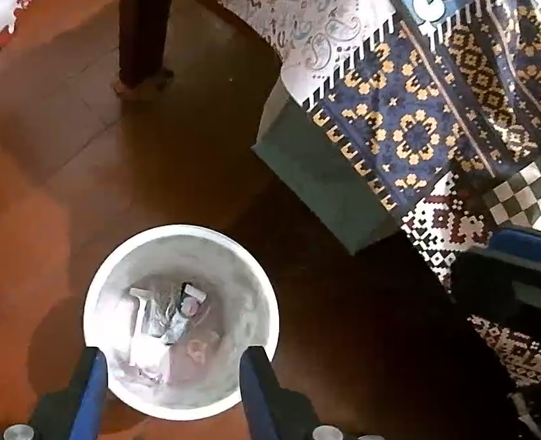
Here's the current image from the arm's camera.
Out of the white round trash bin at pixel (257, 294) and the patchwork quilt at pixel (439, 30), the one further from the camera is the white round trash bin.
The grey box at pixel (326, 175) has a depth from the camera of 594 millimeters.
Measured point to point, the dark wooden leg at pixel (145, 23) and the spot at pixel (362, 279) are 513 millimeters apart.
